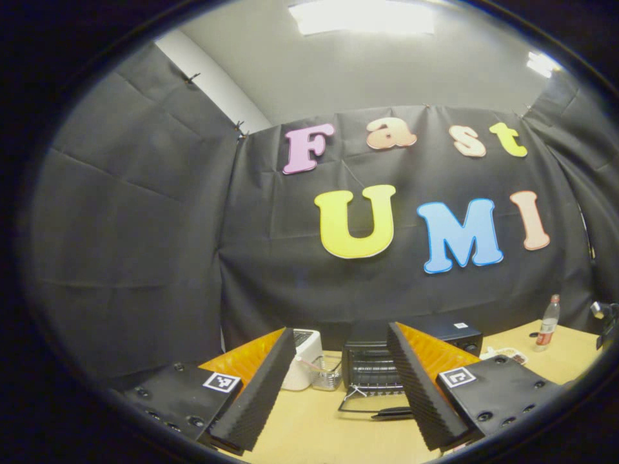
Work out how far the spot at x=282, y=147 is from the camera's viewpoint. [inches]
Looks like 43.6 in.
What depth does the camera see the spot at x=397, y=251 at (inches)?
Maybe 29.1 in.
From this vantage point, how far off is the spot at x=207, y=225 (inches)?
Looks like 35.7 in.
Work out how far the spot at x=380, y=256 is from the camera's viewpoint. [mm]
That's 757 mm.
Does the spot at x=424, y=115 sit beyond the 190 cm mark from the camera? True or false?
False.
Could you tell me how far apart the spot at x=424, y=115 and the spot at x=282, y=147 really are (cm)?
Around 87.2 cm.
